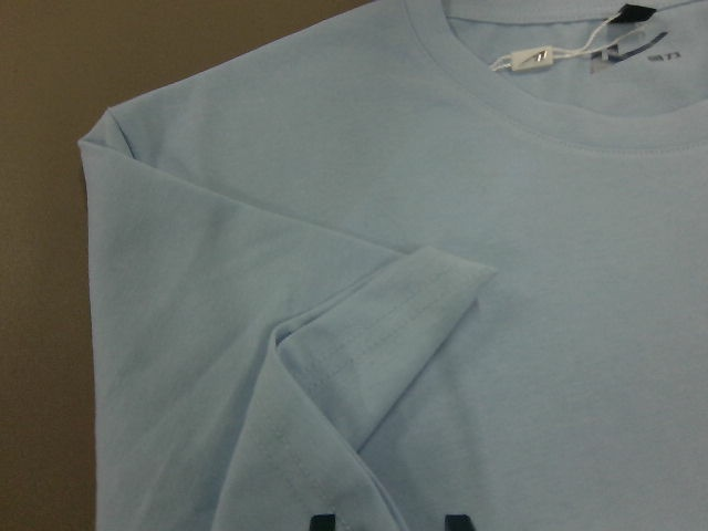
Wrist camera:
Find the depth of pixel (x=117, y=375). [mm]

About 194 millimetres

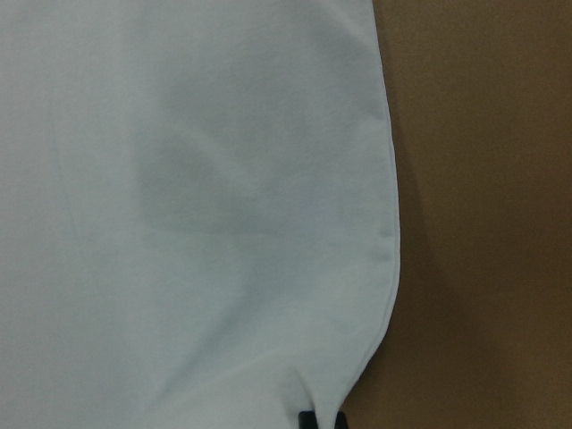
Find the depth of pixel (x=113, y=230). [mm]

About 234 millimetres

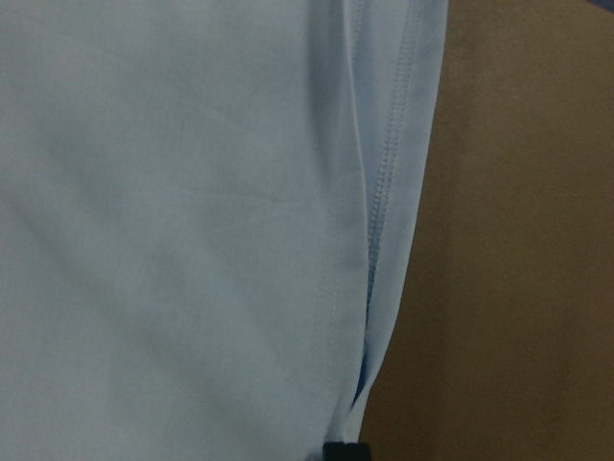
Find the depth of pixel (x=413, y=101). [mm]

About 216 millimetres

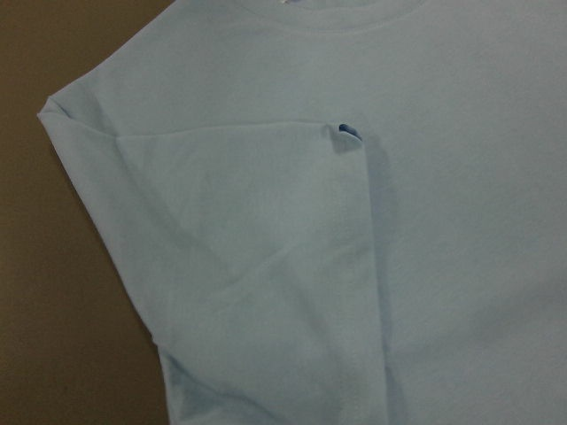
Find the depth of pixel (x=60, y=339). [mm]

About 234 millimetres

